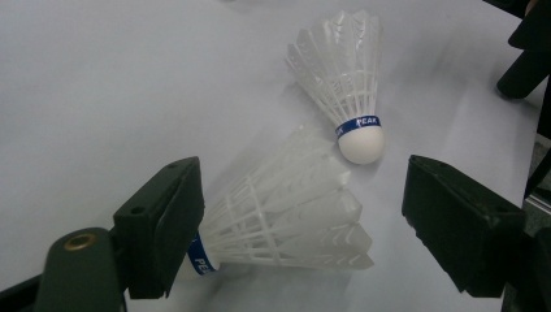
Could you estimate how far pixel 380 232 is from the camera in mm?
147

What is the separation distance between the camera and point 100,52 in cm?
19.2

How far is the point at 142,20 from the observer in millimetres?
221

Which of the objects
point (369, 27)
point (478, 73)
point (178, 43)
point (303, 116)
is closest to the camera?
point (369, 27)

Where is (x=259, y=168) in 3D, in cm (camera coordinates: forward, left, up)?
(11.1, 0.6, -0.5)

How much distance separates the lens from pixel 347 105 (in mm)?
160

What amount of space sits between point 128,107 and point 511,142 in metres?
0.266

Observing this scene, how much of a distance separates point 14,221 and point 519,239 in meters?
0.178

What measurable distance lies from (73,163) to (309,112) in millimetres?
138

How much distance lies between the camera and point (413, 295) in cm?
13.1

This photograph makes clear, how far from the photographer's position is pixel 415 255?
5.63 inches

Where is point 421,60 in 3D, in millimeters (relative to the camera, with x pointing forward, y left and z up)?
(249, -129, 85)

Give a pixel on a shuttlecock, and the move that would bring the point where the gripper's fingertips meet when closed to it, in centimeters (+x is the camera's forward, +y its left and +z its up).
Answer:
(291, 219), offset (-1.8, 0.4, -1.4)

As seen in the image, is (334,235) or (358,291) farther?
(358,291)

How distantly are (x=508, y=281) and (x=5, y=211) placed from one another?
183mm

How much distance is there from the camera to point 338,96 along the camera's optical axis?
161 mm

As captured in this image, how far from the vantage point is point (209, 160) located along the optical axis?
0.511 feet

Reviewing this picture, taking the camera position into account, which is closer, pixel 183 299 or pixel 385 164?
pixel 183 299
